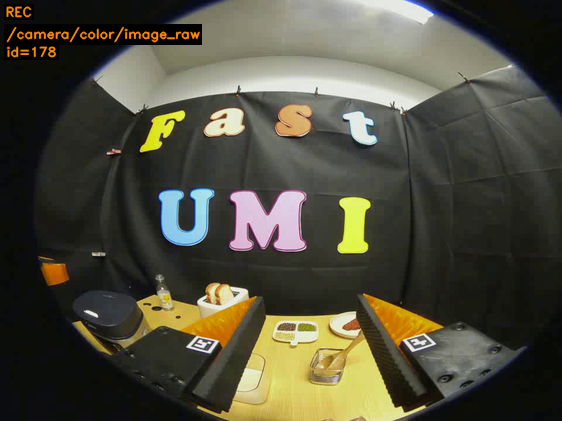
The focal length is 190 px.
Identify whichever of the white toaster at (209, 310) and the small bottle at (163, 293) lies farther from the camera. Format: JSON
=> {"value": "small bottle"}
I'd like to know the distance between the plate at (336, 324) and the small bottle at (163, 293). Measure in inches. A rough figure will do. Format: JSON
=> {"value_in": 29}
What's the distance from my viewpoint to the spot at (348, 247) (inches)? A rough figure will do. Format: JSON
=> {"value_in": 34}
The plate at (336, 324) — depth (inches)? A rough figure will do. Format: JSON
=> {"value_in": 23}
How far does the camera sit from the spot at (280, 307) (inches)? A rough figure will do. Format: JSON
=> {"value_in": 32}
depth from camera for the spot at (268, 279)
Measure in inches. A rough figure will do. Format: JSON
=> {"value_in": 32}
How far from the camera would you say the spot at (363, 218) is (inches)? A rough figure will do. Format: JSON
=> {"value_in": 36}
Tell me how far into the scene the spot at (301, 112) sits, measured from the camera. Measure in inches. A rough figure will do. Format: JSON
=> {"value_in": 37}
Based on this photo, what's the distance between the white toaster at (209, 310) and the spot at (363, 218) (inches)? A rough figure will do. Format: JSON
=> {"value_in": 33}
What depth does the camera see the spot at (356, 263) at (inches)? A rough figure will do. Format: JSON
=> {"value_in": 34}
